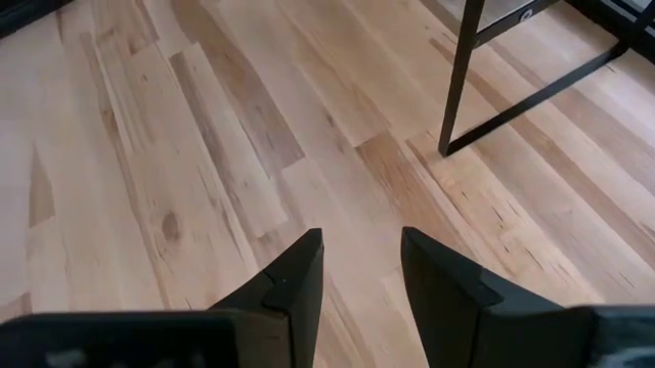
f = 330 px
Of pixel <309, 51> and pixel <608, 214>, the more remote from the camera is pixel <309, 51>.
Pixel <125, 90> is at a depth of 41.6cm.
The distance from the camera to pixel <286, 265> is 7.7cm.
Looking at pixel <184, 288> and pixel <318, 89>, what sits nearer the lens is pixel <184, 288>.
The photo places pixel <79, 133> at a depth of 40.2cm.
